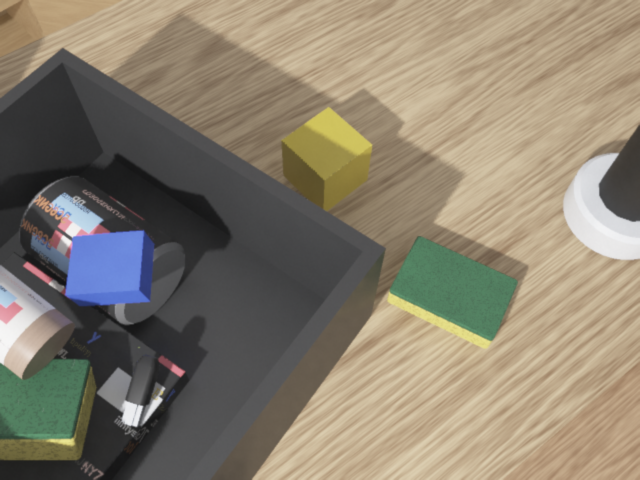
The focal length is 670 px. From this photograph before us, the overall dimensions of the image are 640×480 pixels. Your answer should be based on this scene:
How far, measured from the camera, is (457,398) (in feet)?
1.682

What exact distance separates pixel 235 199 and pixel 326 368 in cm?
14.4

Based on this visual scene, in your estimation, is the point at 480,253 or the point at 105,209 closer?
the point at 105,209

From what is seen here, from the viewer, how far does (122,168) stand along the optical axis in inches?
23.85

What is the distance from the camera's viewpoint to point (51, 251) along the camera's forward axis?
1.633 ft

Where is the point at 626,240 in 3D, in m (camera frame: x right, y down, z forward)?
(0.250, 0.000, 0.544)

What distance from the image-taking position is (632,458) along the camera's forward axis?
3.787ft

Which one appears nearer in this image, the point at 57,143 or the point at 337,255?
the point at 337,255

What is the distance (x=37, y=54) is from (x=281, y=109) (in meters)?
0.258

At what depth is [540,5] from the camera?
0.718 m

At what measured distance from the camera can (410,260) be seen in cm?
54.2

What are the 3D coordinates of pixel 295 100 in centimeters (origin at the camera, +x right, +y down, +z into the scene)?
(-2.4, -13.6, 65.0)

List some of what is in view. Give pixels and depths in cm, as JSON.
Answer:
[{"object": "sponge", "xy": [452, 291], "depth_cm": 52.9}, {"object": "block", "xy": [110, 268], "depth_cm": 45.2}]

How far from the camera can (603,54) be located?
685mm

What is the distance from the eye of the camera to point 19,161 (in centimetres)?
53.0

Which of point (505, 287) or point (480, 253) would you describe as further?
point (480, 253)

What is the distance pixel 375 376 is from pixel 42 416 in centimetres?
24.0

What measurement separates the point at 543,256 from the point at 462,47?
0.806ft
